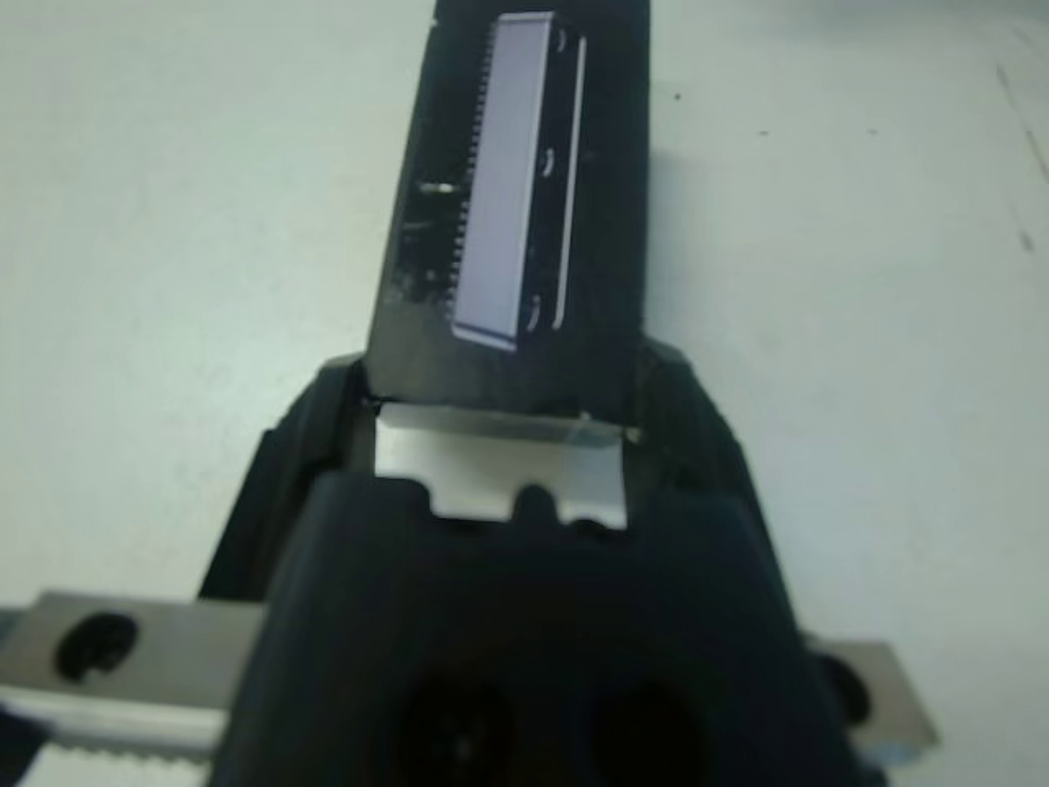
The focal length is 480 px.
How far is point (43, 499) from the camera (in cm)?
13.5
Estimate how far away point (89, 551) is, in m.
0.130
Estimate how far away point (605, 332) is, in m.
0.095
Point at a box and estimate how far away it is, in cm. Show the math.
Pixel: (508, 318)
Endpoints: (396, 202), (644, 224)
Apparent span = √((644 − 396)² + (224 − 202)²) = 249 px
True span ≈ 5.3 cm
Distance from the camera = focal length × true span / apparent span = 480 × 5.3 / 249 = 10.2 cm
